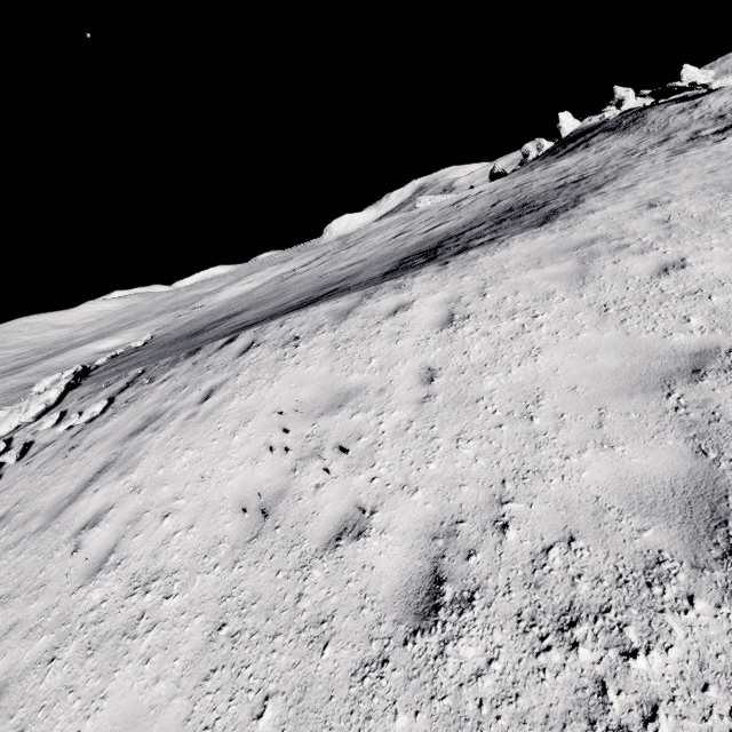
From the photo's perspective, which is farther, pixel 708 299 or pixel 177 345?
pixel 177 345

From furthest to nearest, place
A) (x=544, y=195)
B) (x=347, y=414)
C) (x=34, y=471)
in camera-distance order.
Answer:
(x=544, y=195)
(x=34, y=471)
(x=347, y=414)

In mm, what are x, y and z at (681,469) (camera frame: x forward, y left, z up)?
(3062, -2637, -866)

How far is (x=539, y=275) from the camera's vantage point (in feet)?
21.0

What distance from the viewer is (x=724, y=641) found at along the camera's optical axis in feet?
7.23

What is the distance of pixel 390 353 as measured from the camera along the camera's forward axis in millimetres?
5910

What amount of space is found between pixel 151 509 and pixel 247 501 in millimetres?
1491

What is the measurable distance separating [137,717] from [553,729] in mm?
3213

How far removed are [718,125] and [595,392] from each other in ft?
67.1

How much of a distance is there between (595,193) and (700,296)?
750 centimetres

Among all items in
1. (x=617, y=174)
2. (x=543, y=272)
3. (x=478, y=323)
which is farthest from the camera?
(x=617, y=174)

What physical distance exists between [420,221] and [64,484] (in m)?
20.6

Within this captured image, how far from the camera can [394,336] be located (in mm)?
6250

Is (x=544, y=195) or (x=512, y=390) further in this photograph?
(x=544, y=195)

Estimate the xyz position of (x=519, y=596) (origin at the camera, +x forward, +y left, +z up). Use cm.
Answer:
(276, -116, -174)

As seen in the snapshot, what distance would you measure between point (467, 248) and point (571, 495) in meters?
7.96

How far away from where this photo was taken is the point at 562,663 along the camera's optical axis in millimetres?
2377

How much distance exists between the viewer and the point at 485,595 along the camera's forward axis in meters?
2.84

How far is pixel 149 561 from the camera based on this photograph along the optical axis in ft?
14.1

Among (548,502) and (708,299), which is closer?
(548,502)

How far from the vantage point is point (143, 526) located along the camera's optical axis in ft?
15.5

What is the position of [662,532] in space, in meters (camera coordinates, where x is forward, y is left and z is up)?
(2.75, -2.23, -1.25)

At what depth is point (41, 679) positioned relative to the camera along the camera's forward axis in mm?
3607
